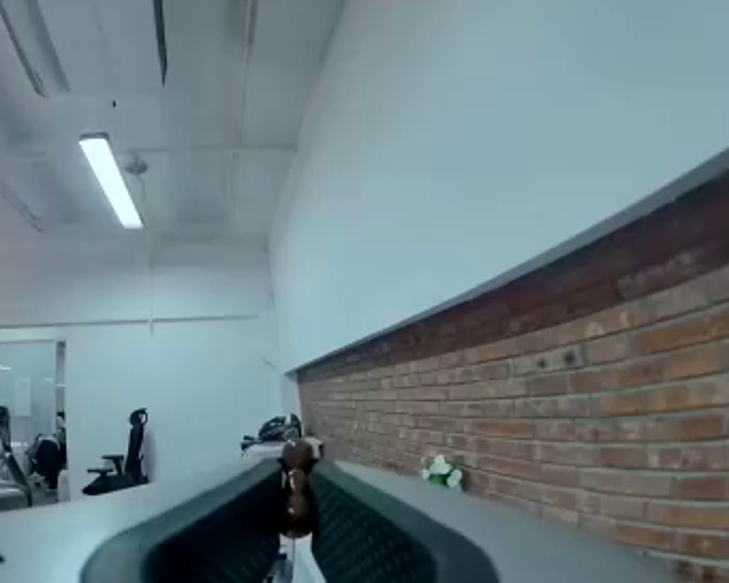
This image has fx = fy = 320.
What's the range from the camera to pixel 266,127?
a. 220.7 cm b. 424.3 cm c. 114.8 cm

a

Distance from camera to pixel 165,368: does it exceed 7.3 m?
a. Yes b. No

b

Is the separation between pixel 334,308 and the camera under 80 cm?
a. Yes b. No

b

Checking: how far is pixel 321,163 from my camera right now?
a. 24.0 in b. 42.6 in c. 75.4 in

c

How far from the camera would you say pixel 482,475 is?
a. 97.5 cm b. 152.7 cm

a

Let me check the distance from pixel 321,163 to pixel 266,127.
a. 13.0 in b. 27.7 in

b

